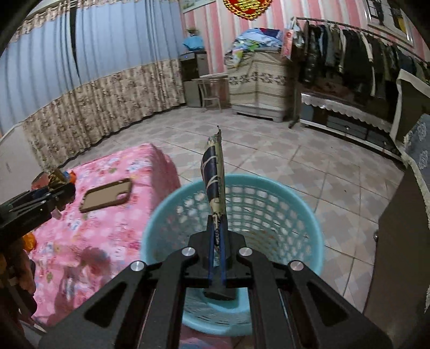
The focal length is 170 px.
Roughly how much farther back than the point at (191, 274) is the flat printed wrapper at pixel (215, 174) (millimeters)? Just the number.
57
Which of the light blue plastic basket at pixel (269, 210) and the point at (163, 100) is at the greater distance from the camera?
point at (163, 100)
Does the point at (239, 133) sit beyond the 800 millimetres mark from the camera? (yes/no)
yes
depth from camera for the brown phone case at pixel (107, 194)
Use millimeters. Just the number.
319
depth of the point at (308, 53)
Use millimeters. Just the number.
1082
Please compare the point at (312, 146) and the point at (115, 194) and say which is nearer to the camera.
point at (115, 194)
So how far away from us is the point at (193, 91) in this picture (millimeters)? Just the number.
2565
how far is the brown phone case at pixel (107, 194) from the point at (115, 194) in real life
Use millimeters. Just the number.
27
